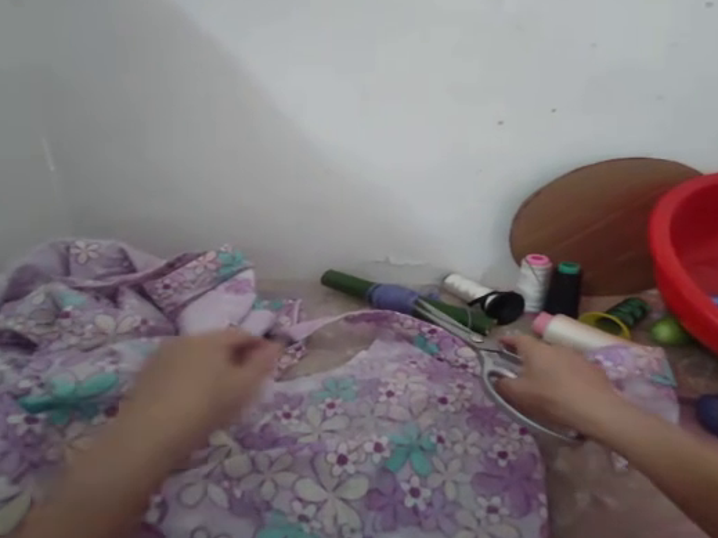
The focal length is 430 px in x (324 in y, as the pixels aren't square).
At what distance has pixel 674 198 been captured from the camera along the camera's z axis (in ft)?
1.532

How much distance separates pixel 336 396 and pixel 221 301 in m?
0.196

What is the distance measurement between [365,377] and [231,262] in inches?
10.21

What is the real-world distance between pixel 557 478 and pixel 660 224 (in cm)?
33.8

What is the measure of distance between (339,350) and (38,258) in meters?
0.397

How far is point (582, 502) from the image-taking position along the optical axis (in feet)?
1.271

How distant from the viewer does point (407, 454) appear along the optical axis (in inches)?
15.84

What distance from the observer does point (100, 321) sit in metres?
0.444

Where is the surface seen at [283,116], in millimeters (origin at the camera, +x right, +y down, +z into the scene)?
(-112, -296, 596)

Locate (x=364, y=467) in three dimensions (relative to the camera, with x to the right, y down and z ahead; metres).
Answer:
(0.005, 0.197, 0.374)

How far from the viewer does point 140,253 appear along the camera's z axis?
619mm

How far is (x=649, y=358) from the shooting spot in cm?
44.4

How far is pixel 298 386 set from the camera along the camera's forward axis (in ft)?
1.676

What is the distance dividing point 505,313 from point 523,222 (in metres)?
0.172

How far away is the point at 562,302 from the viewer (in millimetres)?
585

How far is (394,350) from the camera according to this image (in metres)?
0.562

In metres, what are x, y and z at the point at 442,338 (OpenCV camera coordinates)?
(0.102, 0.108, 0.550)
